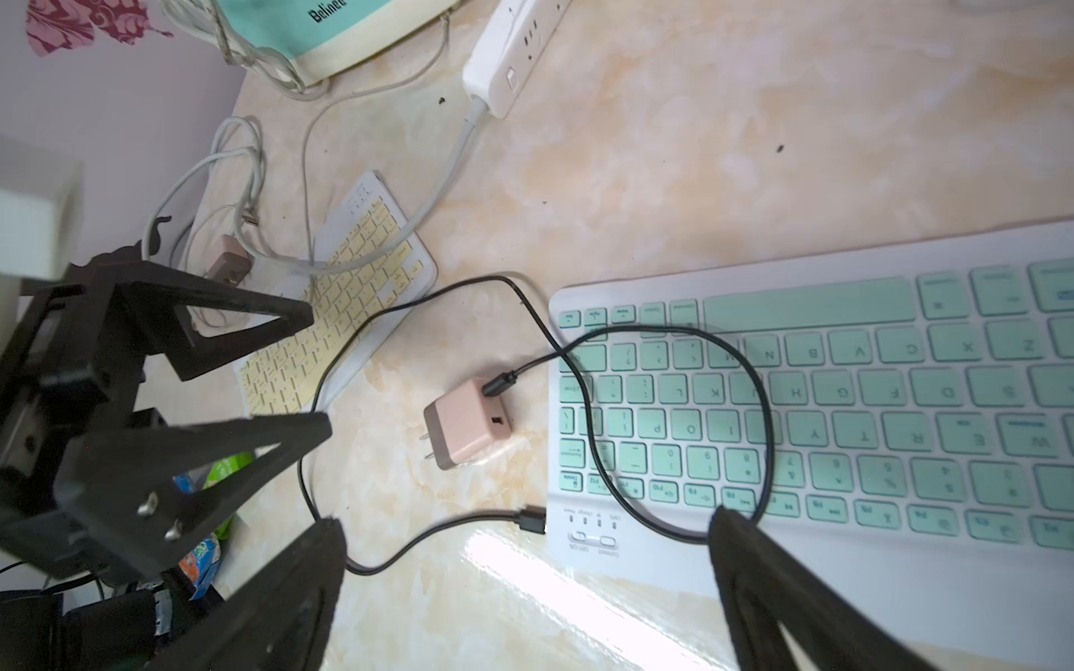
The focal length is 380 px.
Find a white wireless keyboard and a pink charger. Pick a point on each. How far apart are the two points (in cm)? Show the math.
White wireless keyboard: pixel (814, 395), depth ≈ 17.8 cm
Pink charger: pixel (467, 424), depth ≈ 23.2 cm
Offset across the image ≈ 17.5 cm
Depth offset = 23.2 − 17.8 = 5.4 cm
Total distance = √(offset across the image² + depth offset²) = √(17.5² + 5.4²) = 18.3 cm
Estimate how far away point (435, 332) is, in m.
0.295
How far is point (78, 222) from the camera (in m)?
0.492
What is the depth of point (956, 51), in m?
0.184
